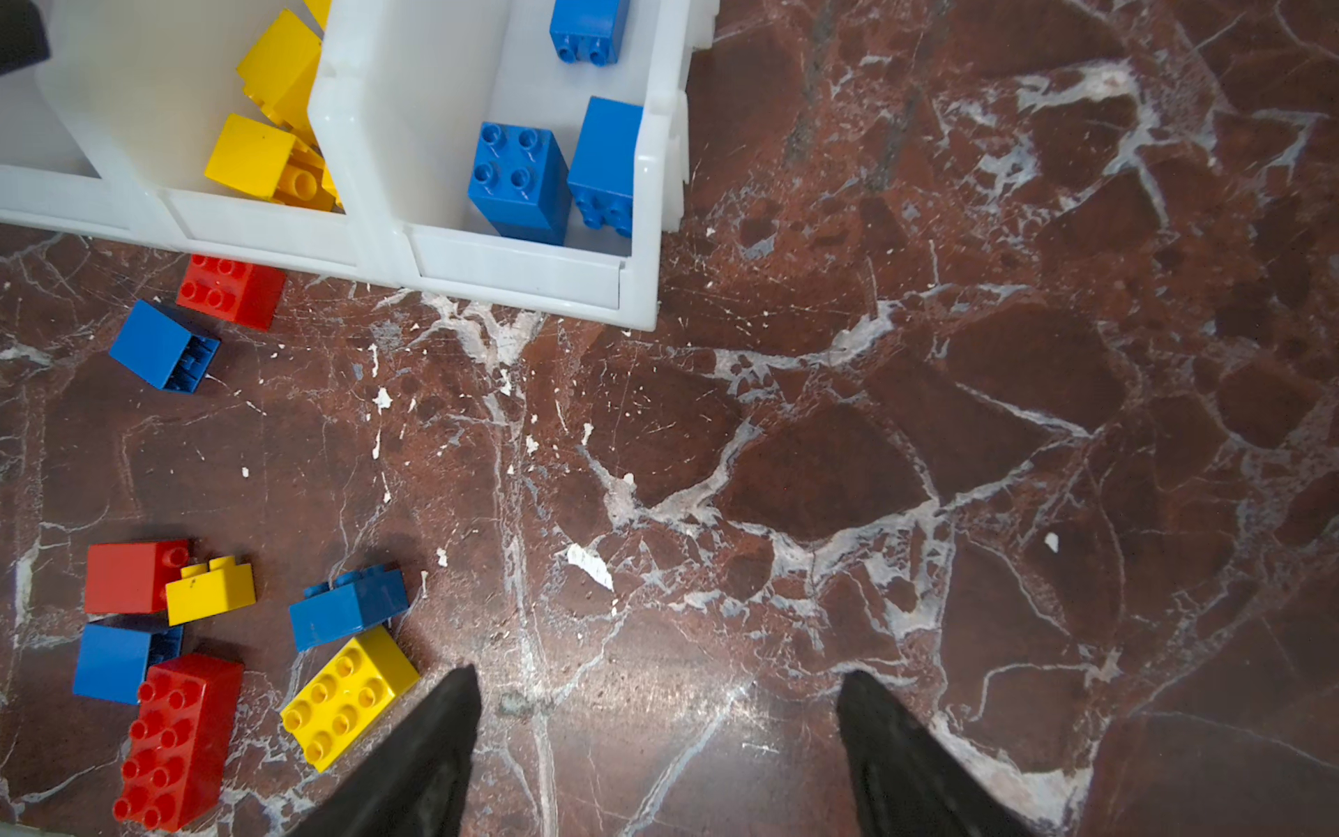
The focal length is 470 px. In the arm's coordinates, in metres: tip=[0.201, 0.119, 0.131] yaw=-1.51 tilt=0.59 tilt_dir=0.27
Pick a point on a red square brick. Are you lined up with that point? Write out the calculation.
Red square brick: at (232, 290)
Going straight down, the gripper lands at: (685, 568)
Error right in the picture ≈ -0.225 m
Error up in the picture ≈ 0.129 m
Picture right, in the arm's axes = (cos(yaw), sin(yaw)) = (cos(-1.51), sin(-1.51)) = (0.061, -0.998)
Picture up, in the arm's axes = (-sin(yaw), cos(yaw)) = (0.998, 0.061)
Move = error right × picture right + error up × picture up = -0.225 × (0.061, -0.998) + 0.129 × (0.998, 0.061) = (0.115, 0.232) m
Goal = tip + move = (0.201, 0.119) + (0.115, 0.232) = (0.316, 0.351) m
Length of the move = √(0.115² + 0.232²) = 0.259 m
Lined up (within 0.02 m)? 0.259 ≥ 0.02, so no
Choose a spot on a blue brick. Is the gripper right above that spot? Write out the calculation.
Blue brick: at (162, 346)
Going straight down, the gripper lands at: (685, 568)
Error right in the picture ≈ -0.266 m
Error up in the picture ≈ 0.104 m
Picture right, in the arm's axes = (cos(yaw), sin(yaw)) = (cos(-1.51), sin(-1.51)) = (0.061, -0.998)
Picture up, in the arm's axes = (-sin(yaw), cos(yaw)) = (0.998, 0.061)
Move = error right × picture right + error up × picture up = -0.266 × (0.061, -0.998) + 0.104 × (0.998, 0.061) = (0.088, 0.272) m
Goal = tip + move = (0.201, 0.119) + (0.088, 0.272) = (0.289, 0.391) m
Length of the move = √(0.088² + 0.272²) = 0.286 m
Lined up (within 0.02 m)? 0.286 ≥ 0.02, so no
